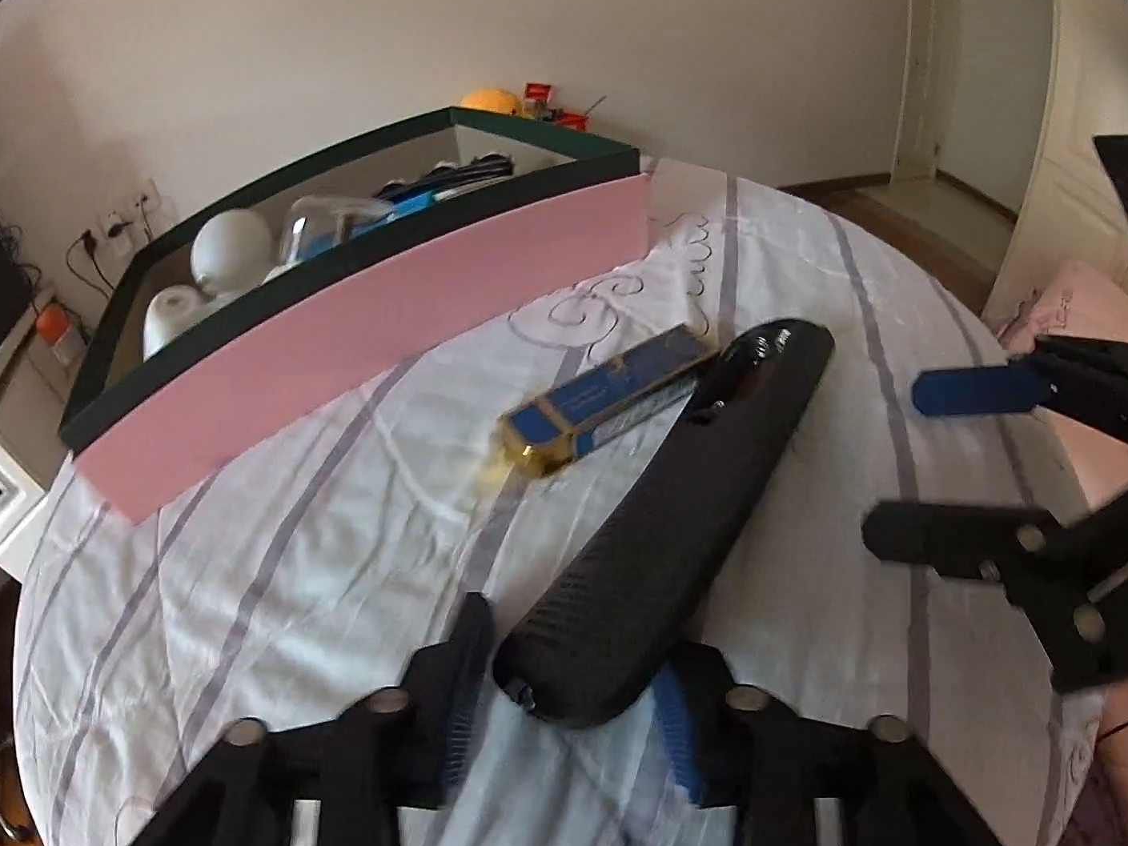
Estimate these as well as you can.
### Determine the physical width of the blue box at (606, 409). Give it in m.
0.02

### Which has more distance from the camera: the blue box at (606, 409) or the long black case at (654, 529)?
blue box

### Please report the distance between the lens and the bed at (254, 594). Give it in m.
0.13

